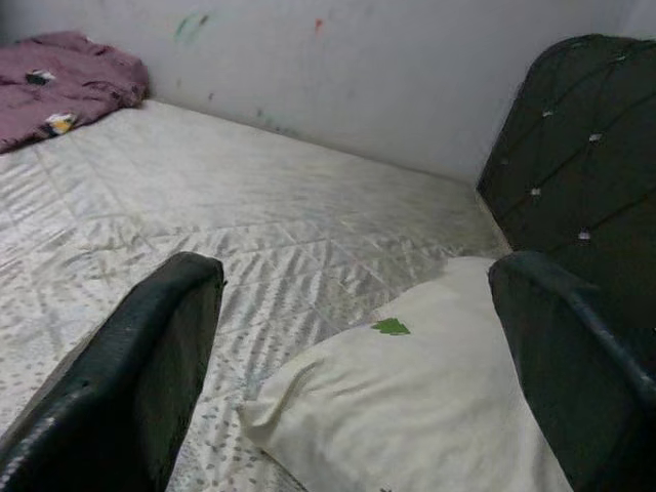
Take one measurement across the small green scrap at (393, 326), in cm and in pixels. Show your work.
Real size ≈ 4.1 cm
Edge pixels: (372, 326), (405, 326)
Apparent size = 405 - 372 = 33 px
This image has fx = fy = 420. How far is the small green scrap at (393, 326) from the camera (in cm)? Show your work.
Distance from the camera = focal length × real size / apparent size = 420 × 4.1 / 33 = 52.2 cm
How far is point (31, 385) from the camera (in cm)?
48.9
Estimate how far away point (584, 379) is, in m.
0.070
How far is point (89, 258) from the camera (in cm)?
70.0
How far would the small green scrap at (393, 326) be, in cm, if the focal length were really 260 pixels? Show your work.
Distance from the camera = focal length × real size / apparent size = 260 × 4.1 / 33 = 32.3 cm
